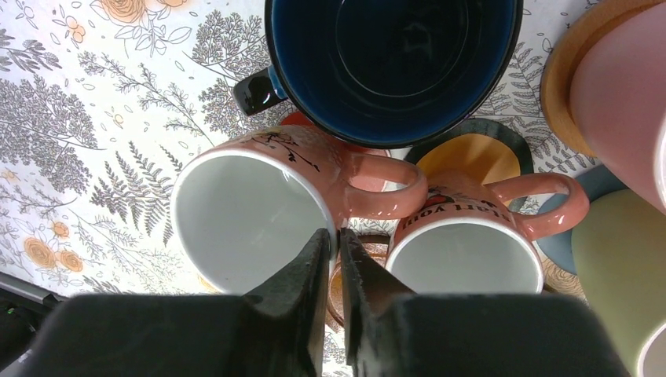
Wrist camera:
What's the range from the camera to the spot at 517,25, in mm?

109 mm.

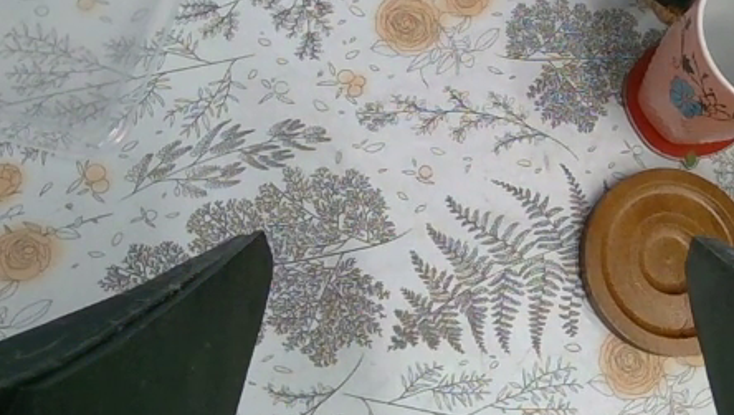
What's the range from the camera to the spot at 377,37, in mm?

422 mm.

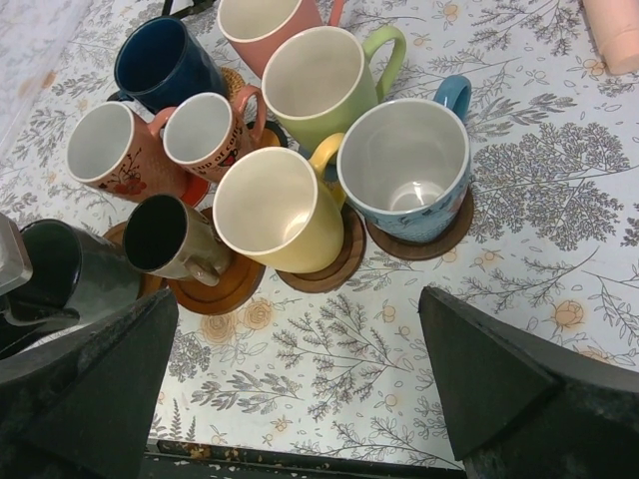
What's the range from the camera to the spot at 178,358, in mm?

410 mm.

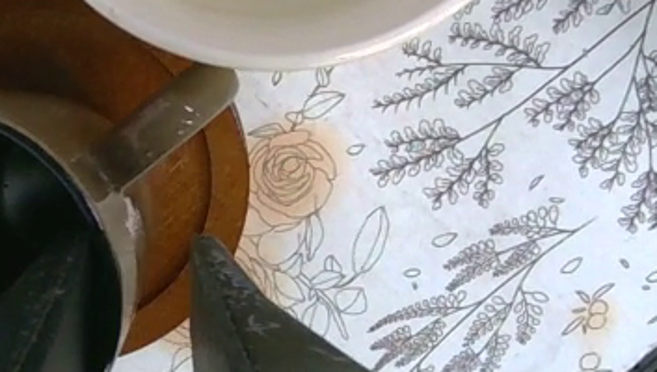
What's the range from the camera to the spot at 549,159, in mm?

238 mm.

